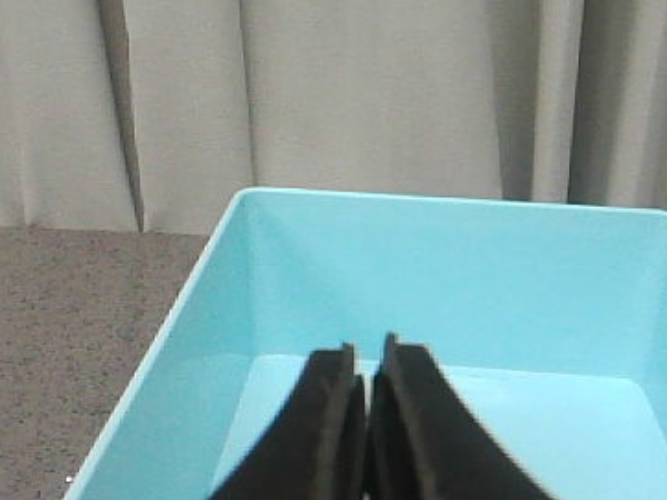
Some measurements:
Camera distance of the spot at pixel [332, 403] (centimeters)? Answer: Roughly 10.4cm from the viewpoint.
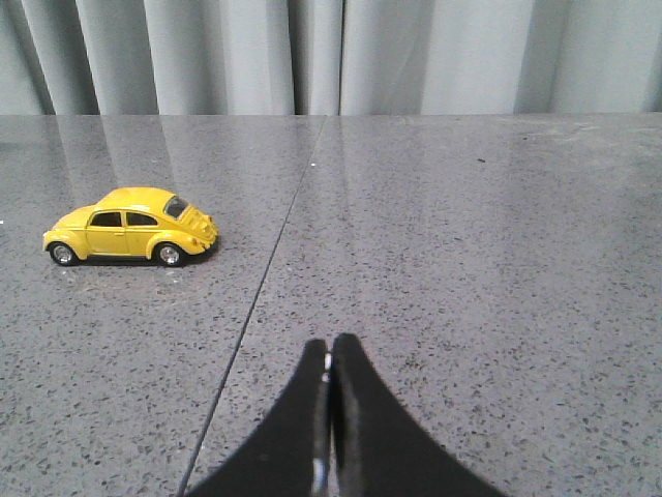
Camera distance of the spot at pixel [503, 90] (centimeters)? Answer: Roughly 65.7cm from the viewpoint.
